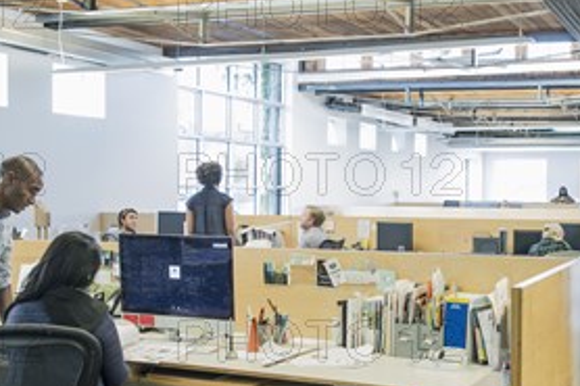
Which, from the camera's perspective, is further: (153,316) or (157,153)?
(157,153)

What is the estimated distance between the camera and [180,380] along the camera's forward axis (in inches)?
131

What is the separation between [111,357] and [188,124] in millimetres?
8758

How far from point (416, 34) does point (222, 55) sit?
2294 mm

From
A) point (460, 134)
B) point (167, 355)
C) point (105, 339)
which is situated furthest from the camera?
point (460, 134)

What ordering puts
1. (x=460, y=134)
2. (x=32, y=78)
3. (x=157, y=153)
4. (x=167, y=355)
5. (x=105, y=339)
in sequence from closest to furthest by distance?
(x=105, y=339) < (x=167, y=355) < (x=32, y=78) < (x=157, y=153) < (x=460, y=134)

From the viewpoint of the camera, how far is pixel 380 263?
12.5 ft

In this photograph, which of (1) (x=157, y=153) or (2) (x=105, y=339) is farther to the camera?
(1) (x=157, y=153)

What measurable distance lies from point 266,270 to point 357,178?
12.3 metres

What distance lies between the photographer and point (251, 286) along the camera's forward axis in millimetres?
3982

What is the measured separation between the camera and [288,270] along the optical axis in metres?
3.90

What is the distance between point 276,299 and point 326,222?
3776 mm

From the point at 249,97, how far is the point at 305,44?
3.82m

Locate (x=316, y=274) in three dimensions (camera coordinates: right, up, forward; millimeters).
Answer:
(126, -383, 3848)

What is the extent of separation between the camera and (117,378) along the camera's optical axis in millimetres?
2923

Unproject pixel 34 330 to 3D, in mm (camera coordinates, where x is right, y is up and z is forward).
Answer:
(-806, -441, 2703)

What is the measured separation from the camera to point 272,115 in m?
13.0

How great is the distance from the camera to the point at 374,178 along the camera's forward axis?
54.7 feet

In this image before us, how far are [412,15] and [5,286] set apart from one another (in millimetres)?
4357

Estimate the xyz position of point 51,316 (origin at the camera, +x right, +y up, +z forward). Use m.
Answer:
(-0.80, -0.42, 2.88)

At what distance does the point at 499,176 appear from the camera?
880 inches

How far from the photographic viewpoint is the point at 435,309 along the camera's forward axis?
3.47 metres

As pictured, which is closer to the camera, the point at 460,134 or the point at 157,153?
the point at 157,153
